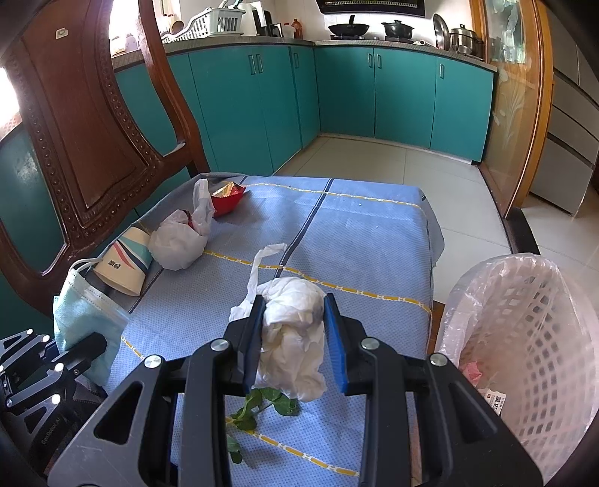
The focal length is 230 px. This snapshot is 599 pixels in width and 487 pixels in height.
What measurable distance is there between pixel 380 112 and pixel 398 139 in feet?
0.781

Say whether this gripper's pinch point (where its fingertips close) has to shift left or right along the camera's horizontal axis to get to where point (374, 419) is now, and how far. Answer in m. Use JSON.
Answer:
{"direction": "right", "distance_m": 0.019}

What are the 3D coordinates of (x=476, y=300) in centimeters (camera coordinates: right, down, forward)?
(13.2, 4.2, 12.7)

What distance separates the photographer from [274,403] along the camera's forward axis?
5.78 inches

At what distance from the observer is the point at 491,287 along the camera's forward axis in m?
0.134

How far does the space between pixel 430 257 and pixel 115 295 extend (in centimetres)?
42.0

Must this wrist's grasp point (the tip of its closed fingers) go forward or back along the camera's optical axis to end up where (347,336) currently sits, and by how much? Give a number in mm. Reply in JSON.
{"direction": "back", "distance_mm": 44}

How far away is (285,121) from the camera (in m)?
1.189

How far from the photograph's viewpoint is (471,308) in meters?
0.125

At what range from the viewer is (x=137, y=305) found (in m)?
0.234

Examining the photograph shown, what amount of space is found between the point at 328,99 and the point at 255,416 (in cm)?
179.8

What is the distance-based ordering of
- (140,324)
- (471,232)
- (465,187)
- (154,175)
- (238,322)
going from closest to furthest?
(238,322), (140,324), (154,175), (471,232), (465,187)

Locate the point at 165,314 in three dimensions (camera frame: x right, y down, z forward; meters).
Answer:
(-0.149, 0.081, 0.222)

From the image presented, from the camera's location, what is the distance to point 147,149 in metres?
0.295

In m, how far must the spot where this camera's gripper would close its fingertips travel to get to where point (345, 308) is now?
0.089

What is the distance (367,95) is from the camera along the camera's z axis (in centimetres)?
131.8

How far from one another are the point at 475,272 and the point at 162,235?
1.058 ft

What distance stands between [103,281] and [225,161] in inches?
29.00

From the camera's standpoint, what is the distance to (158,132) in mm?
547

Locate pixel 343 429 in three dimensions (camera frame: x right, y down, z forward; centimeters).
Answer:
(3.4, 13.5, 12.4)

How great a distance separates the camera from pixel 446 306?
143mm

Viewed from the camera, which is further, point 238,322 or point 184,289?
point 184,289

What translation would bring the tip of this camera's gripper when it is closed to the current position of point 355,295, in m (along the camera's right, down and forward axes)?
(0.056, 0.014, 0.082)

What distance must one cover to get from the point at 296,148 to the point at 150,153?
1.219m

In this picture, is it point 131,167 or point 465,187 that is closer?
point 131,167

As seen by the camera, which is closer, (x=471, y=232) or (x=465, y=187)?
(x=471, y=232)

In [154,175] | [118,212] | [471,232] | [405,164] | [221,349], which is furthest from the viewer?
[405,164]
